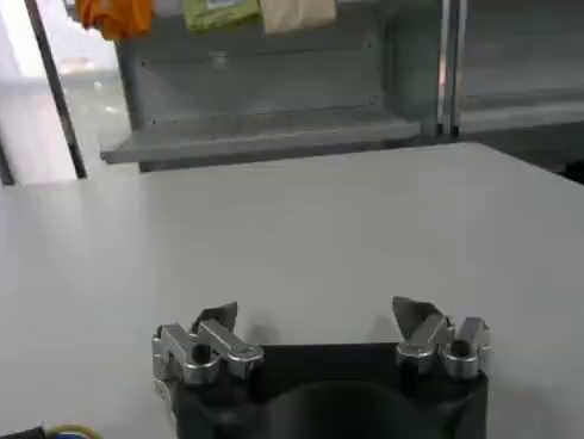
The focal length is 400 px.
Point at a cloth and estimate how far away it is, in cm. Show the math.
Location: (115, 25)
Opposite edges: (80, 20), (151, 20)
Size in pixels = 151 - 80 = 71 px
Actual size ≈ 18.0 cm
Distance from the camera = focal length * actual size / size in pixels = 400 * 18.0 / 71 = 101.4 cm
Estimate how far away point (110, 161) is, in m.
1.092
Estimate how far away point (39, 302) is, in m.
0.277
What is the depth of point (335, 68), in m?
1.402
